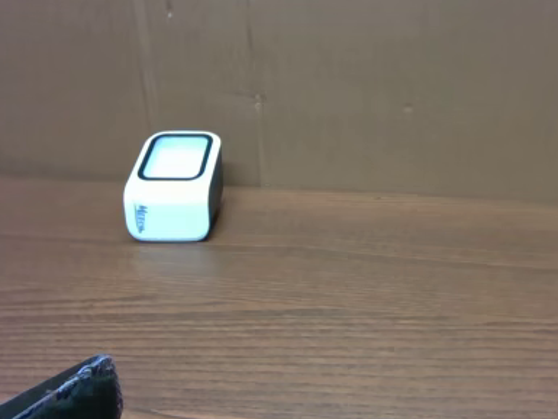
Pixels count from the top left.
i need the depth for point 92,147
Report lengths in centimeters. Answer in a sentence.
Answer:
In this image, the depth of point 92,147 is roughly 69.7cm.
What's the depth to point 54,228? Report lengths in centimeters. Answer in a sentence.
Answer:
In camera coordinates, point 54,228 has a depth of 57.5cm.
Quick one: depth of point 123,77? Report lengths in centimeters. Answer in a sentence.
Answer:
The distance from the camera to point 123,77 is 64.0cm.
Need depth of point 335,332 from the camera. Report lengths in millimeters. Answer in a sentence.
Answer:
The distance between the lens and point 335,332 is 378mm.
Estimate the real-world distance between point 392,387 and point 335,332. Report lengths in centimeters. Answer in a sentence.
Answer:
A straight line from point 392,387 to point 335,332 would be 7.0cm long.
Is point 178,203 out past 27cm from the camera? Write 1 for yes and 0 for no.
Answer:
1
